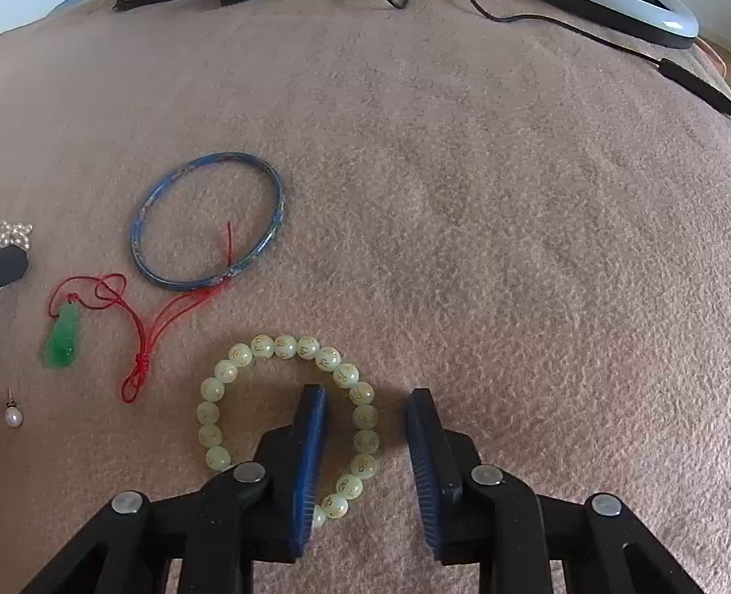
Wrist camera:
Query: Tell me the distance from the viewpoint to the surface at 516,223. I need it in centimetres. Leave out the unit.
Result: 14.8
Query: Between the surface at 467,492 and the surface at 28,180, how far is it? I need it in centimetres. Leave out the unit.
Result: 28.2
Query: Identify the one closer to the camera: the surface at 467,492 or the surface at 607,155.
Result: surface at 467,492
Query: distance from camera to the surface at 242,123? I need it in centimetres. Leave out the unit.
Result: 18.1
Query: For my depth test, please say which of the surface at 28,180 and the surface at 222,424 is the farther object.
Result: surface at 28,180
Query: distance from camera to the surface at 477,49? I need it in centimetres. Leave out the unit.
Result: 20.5
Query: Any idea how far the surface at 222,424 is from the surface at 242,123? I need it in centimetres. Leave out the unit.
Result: 14.2
